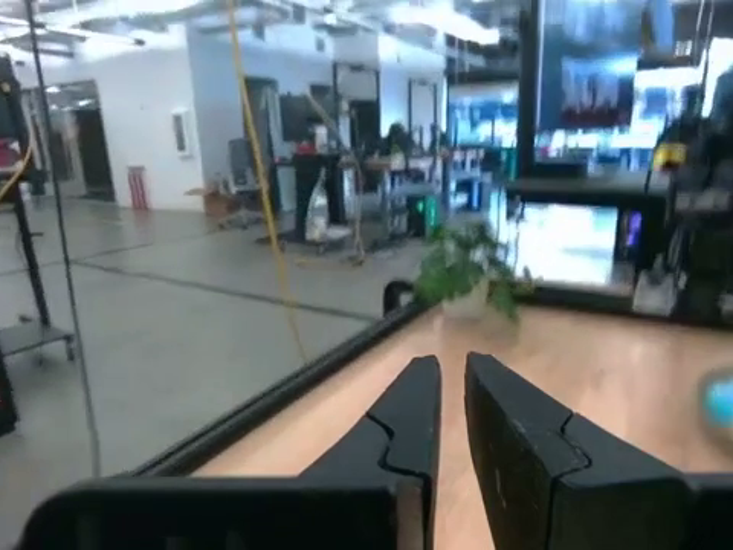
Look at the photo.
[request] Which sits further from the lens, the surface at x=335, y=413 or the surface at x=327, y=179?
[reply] the surface at x=327, y=179
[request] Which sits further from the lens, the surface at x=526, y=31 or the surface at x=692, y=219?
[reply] the surface at x=526, y=31
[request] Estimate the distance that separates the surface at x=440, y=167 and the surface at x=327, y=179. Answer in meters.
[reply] 1.10 meters
